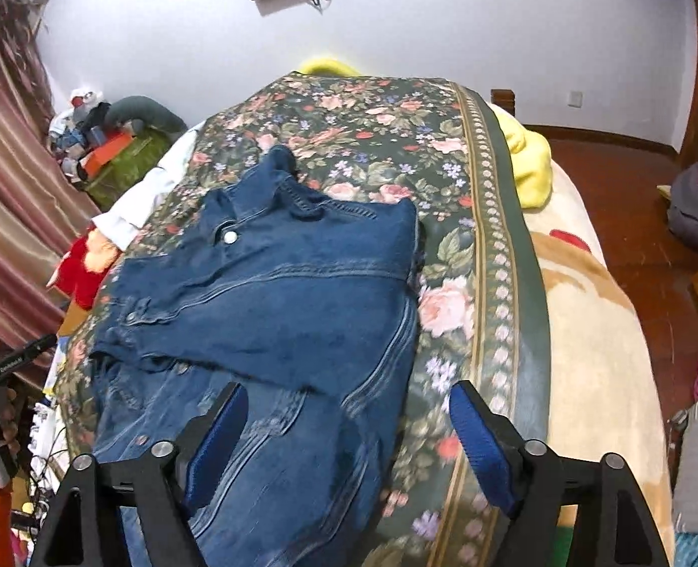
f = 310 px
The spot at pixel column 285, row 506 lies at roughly 16.1 centimetres from the camera.
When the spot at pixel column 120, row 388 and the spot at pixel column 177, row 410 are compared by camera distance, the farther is the spot at pixel column 120, row 388.
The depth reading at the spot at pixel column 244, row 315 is 26.9 centimetres.
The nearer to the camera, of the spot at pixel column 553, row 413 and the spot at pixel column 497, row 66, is the spot at pixel column 553, row 413.
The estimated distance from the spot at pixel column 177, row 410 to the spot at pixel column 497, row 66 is 168.6 centimetres.
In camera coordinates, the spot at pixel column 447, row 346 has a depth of 24.2 centimetres.
